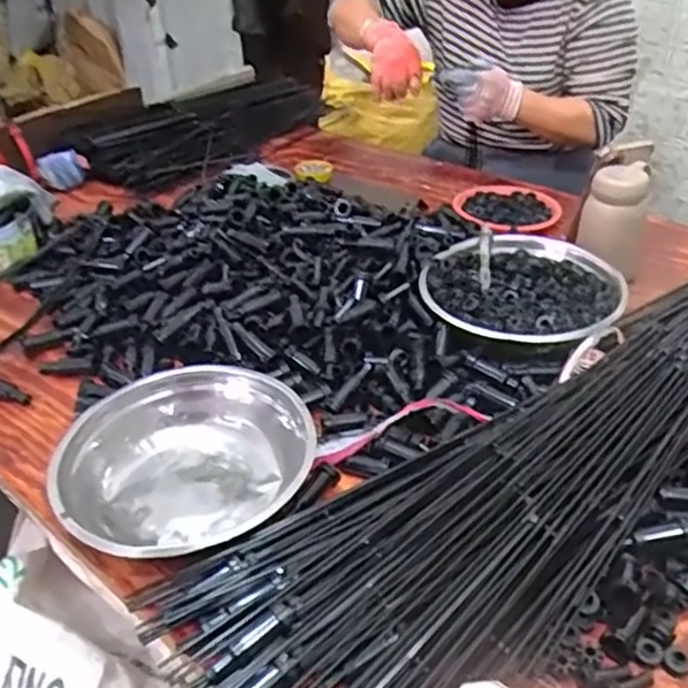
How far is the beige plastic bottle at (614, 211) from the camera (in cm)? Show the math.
Endpoints: (650, 140), (627, 281)
Real size ≈ 18.5 cm
Size in pixels = √((650 − 627)² + (281 − 140)²) = 143 px
Focal length ≈ 730 px
Distance from the camera = focal length × real size ÷ size in pixels = 730 × 18.5 ÷ 143 = 94.4 cm
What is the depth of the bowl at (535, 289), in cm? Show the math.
Endpoints: (418, 280), (627, 301)
Real size ≈ 24.1 cm
Size in pixels = √((627 − 418)² + (301 − 280)²) = 210 px
Distance from the camera = focal length × real size ÷ size in pixels = 730 × 24.1 ÷ 210 = 83.8 cm
